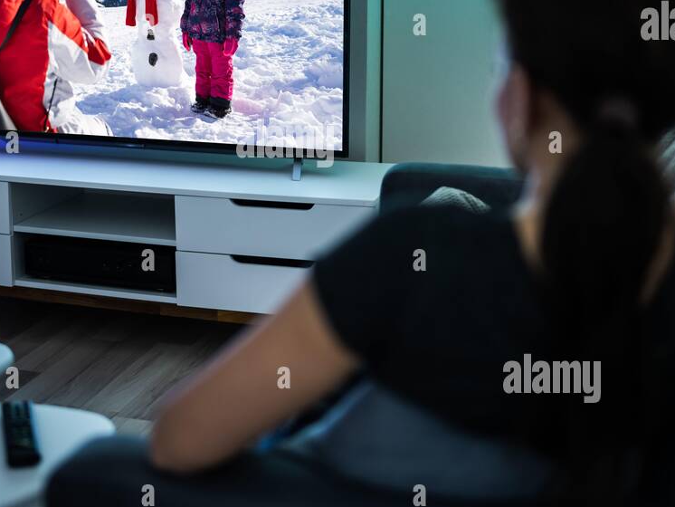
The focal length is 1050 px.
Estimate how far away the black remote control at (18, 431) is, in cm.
167.5
